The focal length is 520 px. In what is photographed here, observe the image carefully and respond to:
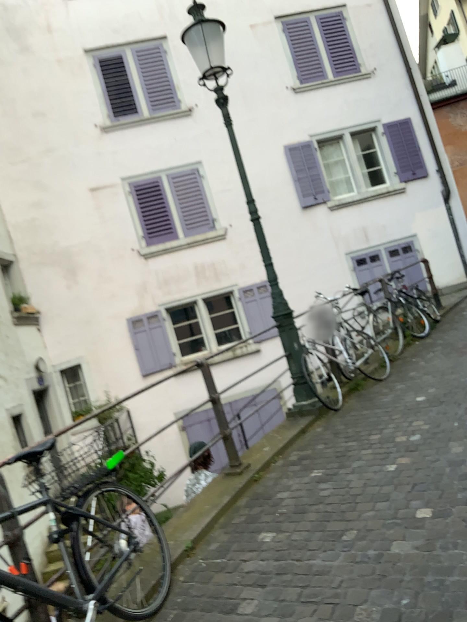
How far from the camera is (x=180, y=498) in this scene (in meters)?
3.92

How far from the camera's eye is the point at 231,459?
424 cm

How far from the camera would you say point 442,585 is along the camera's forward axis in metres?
2.21

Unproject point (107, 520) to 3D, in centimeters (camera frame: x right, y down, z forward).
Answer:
(-66, 109, 269)

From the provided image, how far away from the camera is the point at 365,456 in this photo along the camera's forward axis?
3.77m

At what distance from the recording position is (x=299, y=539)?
9.50 feet

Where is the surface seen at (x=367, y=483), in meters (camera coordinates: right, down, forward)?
(0.85, 1.11, 3.32)

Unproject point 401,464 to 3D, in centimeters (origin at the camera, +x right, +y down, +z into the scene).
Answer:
(111, 103, 346)

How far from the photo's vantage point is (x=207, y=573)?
112 inches

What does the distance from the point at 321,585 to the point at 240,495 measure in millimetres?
1330

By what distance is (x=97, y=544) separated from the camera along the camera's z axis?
257 centimetres

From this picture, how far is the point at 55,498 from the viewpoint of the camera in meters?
2.48

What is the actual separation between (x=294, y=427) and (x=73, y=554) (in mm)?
2892

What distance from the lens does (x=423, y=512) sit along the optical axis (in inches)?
110
